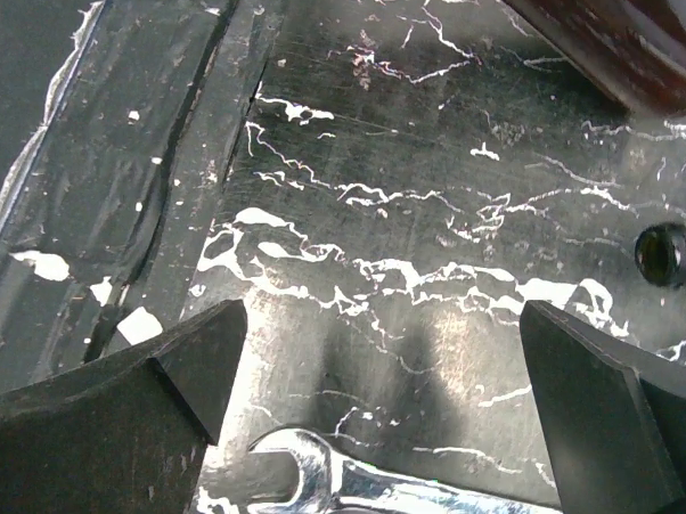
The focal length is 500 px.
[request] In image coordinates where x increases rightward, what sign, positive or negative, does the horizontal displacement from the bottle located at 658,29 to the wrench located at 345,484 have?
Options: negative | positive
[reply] negative
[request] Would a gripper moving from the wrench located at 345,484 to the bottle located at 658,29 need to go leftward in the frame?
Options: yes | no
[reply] no
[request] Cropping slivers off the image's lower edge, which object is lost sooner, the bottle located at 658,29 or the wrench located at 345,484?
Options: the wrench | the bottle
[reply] the wrench
